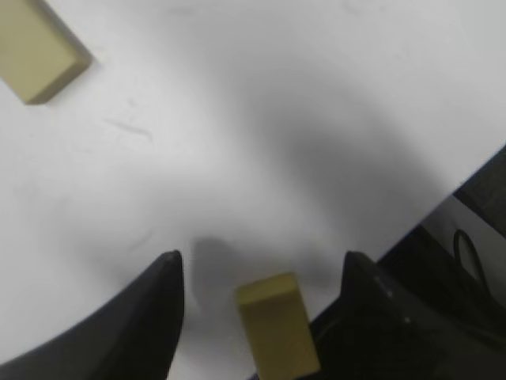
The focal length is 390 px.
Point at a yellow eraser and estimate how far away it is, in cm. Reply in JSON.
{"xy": [271, 305], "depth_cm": 13.2}
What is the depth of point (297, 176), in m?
0.135
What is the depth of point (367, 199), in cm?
13.8
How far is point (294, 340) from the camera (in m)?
0.134
